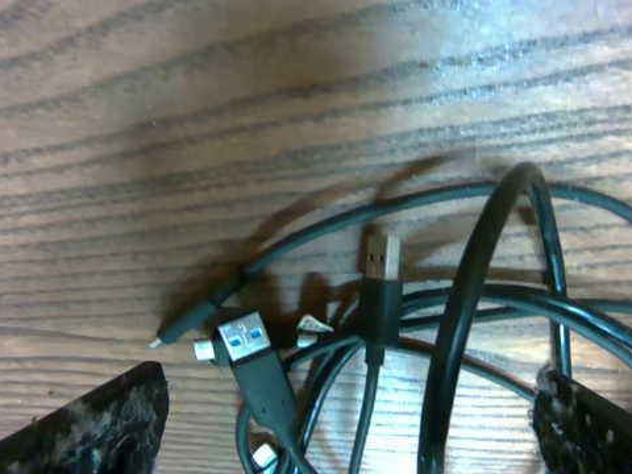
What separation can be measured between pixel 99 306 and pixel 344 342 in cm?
8.4

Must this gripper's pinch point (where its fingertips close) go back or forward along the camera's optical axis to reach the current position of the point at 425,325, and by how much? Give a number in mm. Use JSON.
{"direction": "forward", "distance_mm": 44}

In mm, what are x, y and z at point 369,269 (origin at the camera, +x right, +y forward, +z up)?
(15, 121, -9)

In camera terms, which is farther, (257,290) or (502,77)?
(257,290)

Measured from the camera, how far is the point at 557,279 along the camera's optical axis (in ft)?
0.415

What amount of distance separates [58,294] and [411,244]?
11.8cm

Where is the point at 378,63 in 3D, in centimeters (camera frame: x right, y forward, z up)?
(1.7, 11.2, 4.6)

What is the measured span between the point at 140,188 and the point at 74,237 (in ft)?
0.095

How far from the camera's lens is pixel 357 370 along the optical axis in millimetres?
151

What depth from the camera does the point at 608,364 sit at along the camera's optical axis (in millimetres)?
141

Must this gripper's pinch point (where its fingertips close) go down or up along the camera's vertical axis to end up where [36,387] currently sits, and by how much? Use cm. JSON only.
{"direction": "down", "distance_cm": 2.2}

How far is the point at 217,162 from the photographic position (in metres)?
0.127

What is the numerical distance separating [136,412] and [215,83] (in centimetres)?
8.3

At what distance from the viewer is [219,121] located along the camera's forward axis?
0.123 metres

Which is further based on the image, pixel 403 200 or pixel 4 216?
pixel 4 216

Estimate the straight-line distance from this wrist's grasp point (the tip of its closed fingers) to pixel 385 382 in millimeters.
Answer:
62

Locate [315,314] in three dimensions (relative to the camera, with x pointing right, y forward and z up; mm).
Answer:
(0, 144, -26)

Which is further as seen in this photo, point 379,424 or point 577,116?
point 379,424

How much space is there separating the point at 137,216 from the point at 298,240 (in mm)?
51

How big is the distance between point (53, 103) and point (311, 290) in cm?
9.1

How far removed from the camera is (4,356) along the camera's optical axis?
16.3 cm

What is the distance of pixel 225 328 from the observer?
124mm

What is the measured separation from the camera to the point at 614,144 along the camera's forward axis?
0.113m

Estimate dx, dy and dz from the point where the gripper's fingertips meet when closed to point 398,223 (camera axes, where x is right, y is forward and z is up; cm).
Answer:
(1.7, 3.4, 3.8)

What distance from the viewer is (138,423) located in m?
0.087
